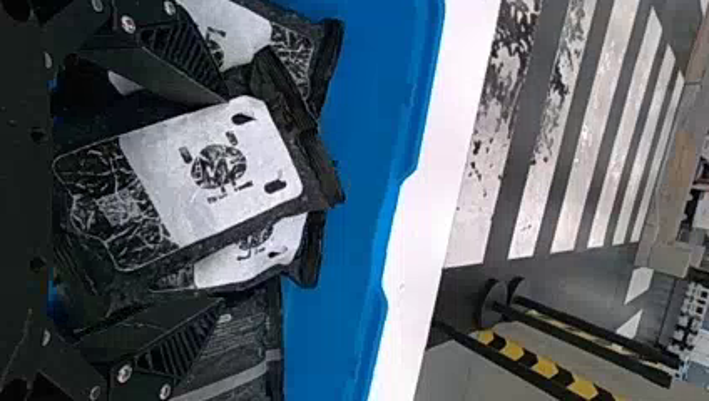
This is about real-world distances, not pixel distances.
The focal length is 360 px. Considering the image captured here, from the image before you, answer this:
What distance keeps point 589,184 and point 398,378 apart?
335.5cm

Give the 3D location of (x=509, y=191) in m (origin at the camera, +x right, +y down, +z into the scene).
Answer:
(0.917, -0.047, 2.147)

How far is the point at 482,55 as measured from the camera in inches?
15.06

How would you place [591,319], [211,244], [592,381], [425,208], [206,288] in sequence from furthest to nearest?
[591,319]
[592,381]
[425,208]
[206,288]
[211,244]

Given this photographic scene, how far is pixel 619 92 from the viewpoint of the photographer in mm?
3099

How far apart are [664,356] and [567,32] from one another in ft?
6.17

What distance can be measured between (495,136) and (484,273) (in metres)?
0.82

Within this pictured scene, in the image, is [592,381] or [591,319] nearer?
[592,381]

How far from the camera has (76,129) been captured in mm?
147

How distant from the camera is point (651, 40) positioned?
11.070 ft

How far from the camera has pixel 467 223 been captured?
1.91 metres

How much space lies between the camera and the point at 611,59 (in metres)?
2.80

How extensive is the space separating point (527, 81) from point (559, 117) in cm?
56.6

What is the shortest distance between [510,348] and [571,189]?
1.40 metres

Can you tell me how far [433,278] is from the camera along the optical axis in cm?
41.3

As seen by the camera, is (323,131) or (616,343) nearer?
(323,131)

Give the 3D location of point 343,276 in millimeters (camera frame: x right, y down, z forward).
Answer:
(-8, 53, 247)

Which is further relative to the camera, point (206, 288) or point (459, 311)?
point (459, 311)

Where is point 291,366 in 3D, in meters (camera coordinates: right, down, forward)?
(-0.047, 0.126, 0.270)

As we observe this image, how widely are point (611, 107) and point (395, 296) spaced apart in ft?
11.54

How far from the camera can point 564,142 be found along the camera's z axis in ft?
8.34

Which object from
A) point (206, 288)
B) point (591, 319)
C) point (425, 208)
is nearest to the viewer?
point (206, 288)

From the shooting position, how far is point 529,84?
2.03 m
